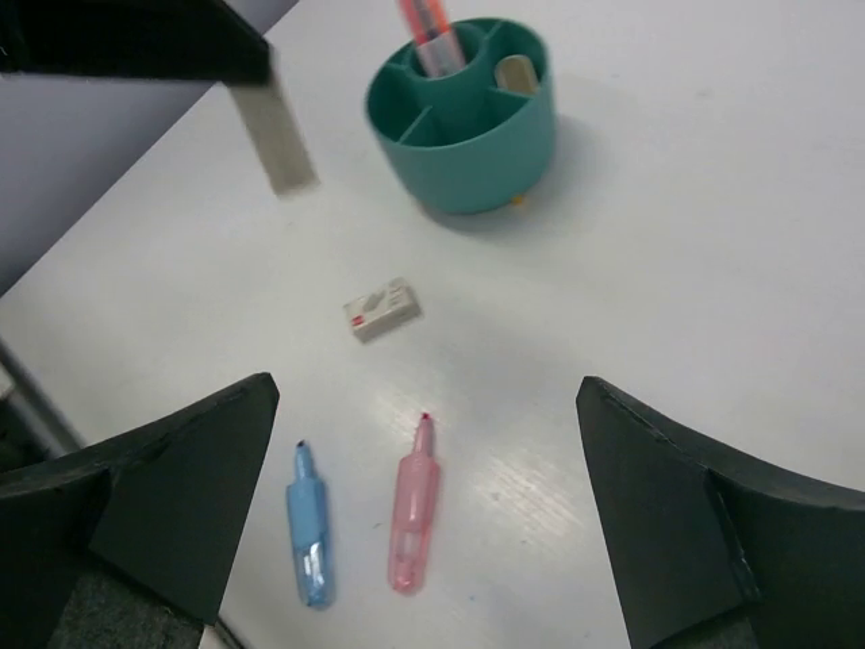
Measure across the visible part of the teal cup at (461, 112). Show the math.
Real span ≈ 16.1 cm
Opposite edges: (369, 86), (555, 139)
Span in the image = √((555 - 369)² + (139 - 86)²) = 193 px
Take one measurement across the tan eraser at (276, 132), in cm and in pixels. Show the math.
Real span ≈ 4.6 cm
Opposite edges: (255, 85), (302, 190)
Span in the image = √((302 - 255)² + (190 - 85)²) = 115 px
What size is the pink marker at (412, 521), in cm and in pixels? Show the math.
Real span ≈ 11.7 cm
Opposite edges: (404, 594), (426, 413)
Span in the image = √((426 - 404)² + (594 - 413)²) = 182 px
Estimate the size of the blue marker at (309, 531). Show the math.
Real span ≈ 11.4 cm
Opposite edges: (302, 441), (316, 608)
Span in the image = √((316 - 302)² + (608 - 441)²) = 168 px
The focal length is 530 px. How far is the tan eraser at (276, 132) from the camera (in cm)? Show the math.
Distance = focal length · real span / span in the image = 530 · 4.6 / 115 = 21.2 cm
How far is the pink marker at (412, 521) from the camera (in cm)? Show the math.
Distance = focal length · real span / span in the image = 530 · 11.7 / 182 = 34.1 cm
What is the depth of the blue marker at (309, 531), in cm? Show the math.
Distance = focal length · real span / span in the image = 530 · 11.4 / 168 = 36.0 cm
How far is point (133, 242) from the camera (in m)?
0.588
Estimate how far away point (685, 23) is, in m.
0.502
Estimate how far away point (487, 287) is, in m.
0.424
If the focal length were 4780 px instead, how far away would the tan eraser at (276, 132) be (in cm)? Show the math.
Distance = focal length · real span / span in the image = 4780 · 4.6 / 115 = 191.2 cm
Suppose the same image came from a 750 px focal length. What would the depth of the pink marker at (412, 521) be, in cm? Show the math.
Distance = focal length · real span / span in the image = 750 · 11.7 / 182 = 48.2 cm
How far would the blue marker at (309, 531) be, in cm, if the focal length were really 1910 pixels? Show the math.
Distance = focal length · real span / span in the image = 1910 · 11.4 / 168 = 129.6 cm
